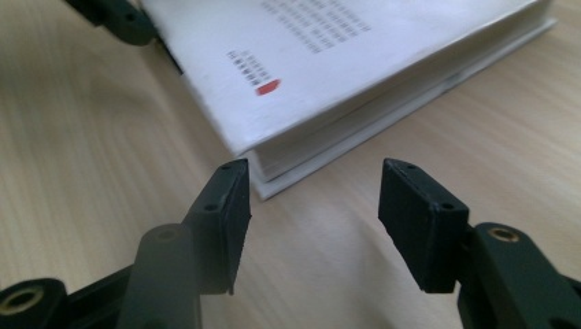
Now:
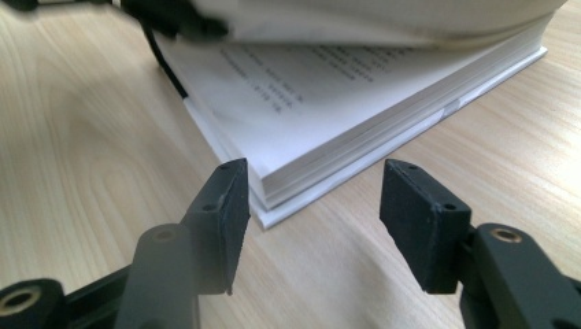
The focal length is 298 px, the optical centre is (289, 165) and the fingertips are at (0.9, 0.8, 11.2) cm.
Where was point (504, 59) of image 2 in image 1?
[511, 30]
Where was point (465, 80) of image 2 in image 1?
[467, 51]
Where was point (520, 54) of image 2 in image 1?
[526, 25]
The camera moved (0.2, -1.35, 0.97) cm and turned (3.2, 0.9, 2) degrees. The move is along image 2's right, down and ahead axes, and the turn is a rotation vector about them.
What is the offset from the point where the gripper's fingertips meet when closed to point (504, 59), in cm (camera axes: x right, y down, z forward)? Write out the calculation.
Match in image 1: (511, 30)
Lens distortion: small, but the shift is too small to rely on once the turn is undone
Depth by eye ≈ 17.4 cm
Right of the camera = (x − centre x) × depth ÷ focal length = (504 − 289) × 17.4 ÷ 298 = 12.6 cm
Down from the camera = (y − centre y) × depth ÷ focal length = (59 − 165) × 17.4 ÷ 298 = -6.2 cm
Offset = (right, down, depth) − fingertips = (12.6, -6.2, 17.4) − (0.9, 0.8, 11.2) = (11.7, -7.0, 6.2) cm
Between the fingers? no
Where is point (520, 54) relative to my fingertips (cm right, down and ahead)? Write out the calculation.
Match in image 1: (526, 25)
Lens distortion: small
With the camera's turn undone = (526, 25) rotated by (-3.2, -0.9, -2) degrees = (508, 39)
Disparity in y = 39 − 54 = -15 px
Pixels from centre = 39 − 165 = -126 px
Depth = (focal length × move down − pixels from centre × move ahead) ÷ disparity = (298 × (-1.35) − (-126) × 0.97) ÷ (-15) = (-402.3 − (-122.22)) ÷ (-15) = -280.08 ÷ (-15) = 18.7 cm
Right of the camera ≈ 14.6 cm
Down from the camera ≈ -7.1 cm
Offset = (right, down, depth) − fingertips = (14.6, -7.1, 18.7) − (0.9, 0.8, 11.2) = (13.7, -7.9, 7.5) cm
Between the fingers? no
